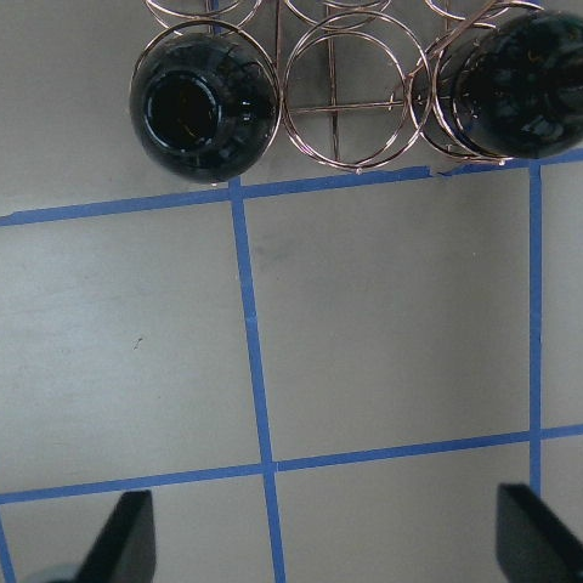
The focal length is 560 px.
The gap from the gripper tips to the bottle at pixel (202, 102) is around 12.8 cm.
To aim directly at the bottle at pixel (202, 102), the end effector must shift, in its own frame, up.
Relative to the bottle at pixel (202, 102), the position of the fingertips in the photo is lower.
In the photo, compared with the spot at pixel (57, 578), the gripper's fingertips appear higher.
